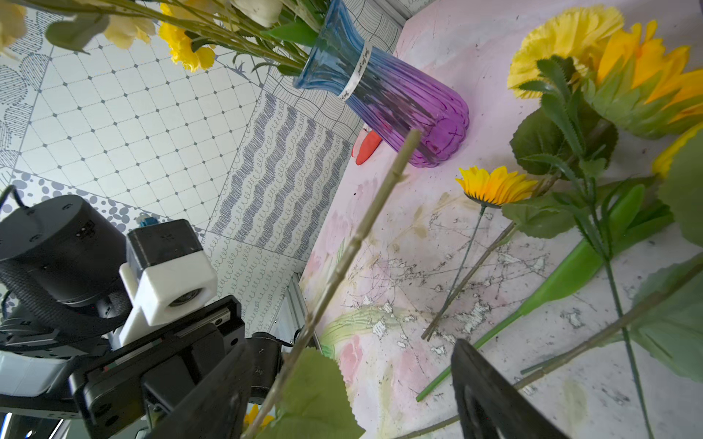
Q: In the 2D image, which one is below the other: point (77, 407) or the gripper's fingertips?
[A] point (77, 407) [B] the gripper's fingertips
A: [A]
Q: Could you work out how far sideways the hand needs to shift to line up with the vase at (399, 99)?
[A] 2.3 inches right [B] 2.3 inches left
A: [A]
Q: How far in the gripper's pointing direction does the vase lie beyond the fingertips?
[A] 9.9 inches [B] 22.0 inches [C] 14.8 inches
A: [A]
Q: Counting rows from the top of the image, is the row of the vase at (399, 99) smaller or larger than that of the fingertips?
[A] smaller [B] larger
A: [A]
